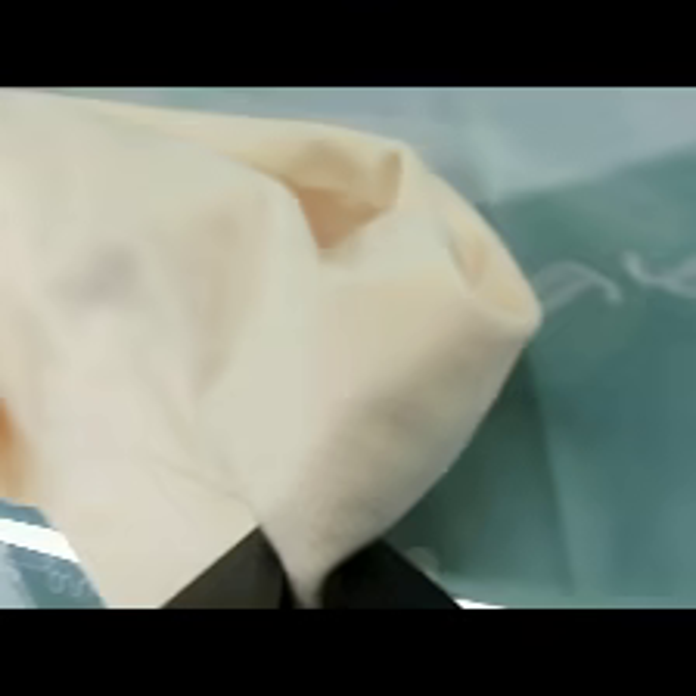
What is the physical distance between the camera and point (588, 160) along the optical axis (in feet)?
0.43

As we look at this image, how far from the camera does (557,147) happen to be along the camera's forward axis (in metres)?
0.14

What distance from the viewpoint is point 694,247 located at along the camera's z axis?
4.94 inches

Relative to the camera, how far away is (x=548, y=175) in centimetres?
13.6

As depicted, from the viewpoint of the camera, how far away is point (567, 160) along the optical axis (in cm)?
13.4

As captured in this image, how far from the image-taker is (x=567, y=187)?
0.442 ft

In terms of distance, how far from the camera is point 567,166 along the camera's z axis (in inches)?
5.28
